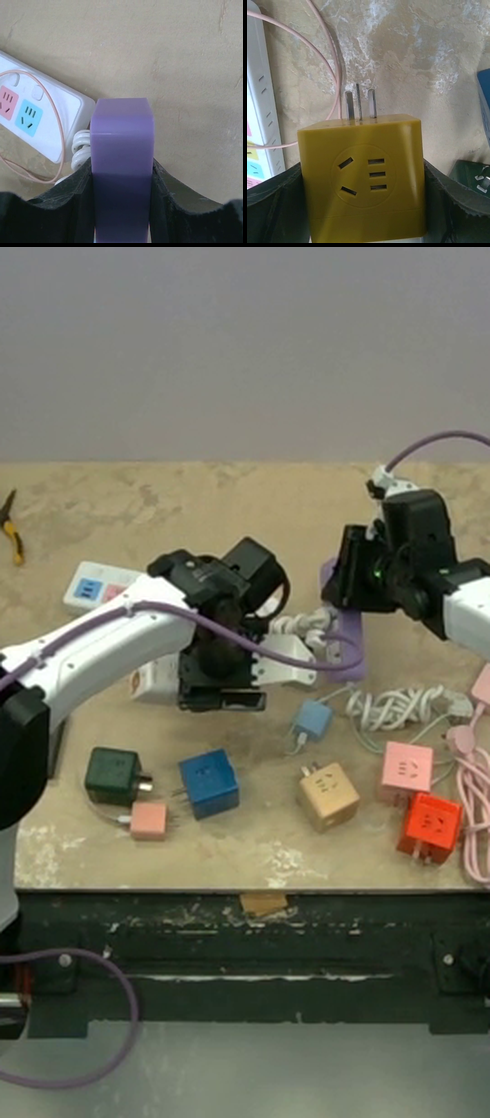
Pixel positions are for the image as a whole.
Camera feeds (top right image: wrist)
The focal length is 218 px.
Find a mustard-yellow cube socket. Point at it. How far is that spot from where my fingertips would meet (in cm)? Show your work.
Where the fingertips would meet: pixel (368, 159), depth ≈ 14.8 cm
Mustard-yellow cube socket: pixel (362, 174), depth ≈ 10.2 cm
Ahead = object depth - fingertip depth = 10.2 - 14.8 = -4.6 cm
Right of the fingertips ≈ 0.0 cm
Down from the fingertips ≈ 0.0 cm
Total distance = √(ahead² + right² + down²) = √((-4.6)² + 0.0² + 0.0²) = 4.6 cm
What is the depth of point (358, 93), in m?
0.206
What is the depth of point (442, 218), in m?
0.086
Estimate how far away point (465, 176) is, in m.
0.225
